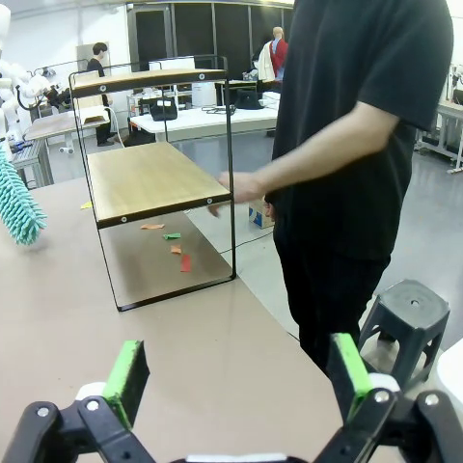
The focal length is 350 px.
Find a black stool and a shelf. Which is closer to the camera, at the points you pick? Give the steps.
Black stool: pixel (407, 308), depth ≈ 108.1 cm
Shelf: pixel (147, 178), depth ≈ 60.5 cm
Depths: 60.5 < 108.1
Closer: shelf
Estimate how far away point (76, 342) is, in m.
0.479
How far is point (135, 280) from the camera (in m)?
0.613
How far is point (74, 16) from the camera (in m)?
4.730
